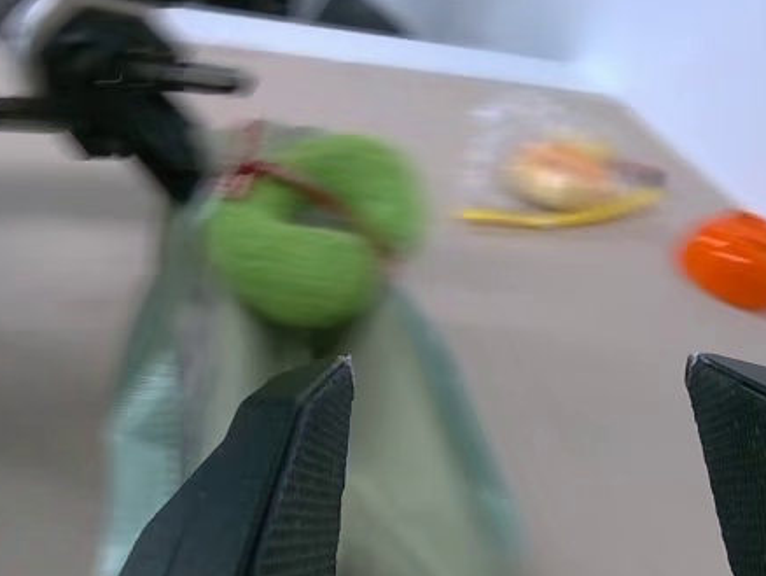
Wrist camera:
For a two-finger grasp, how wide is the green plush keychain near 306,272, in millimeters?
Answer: Looks like 59 millimeters.
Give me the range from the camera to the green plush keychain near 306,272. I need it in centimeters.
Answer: I'd estimate 22 centimeters.
